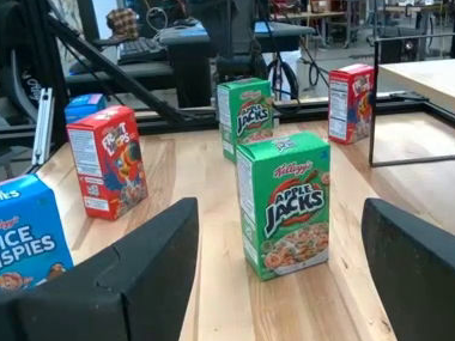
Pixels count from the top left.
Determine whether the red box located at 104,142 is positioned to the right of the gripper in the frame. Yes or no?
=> No.
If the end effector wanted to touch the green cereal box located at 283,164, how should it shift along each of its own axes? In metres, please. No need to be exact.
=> Move the gripper 0.02 m to the right, 0.07 m down and 0.20 m forward.
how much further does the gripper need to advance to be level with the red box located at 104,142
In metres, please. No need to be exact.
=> About 0.32 m.
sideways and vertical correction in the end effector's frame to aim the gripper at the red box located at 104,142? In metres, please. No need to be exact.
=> The alignment correction needed for the red box located at 104,142 in the gripper frame is 0.17 m to the left and 0.09 m down.
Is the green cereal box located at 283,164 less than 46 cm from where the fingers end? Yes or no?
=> Yes.
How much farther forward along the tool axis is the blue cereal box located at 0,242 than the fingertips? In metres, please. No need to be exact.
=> 0.13 m along the approach axis.
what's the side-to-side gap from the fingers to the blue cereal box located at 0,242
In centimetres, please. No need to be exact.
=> Just about 18 cm to the left.
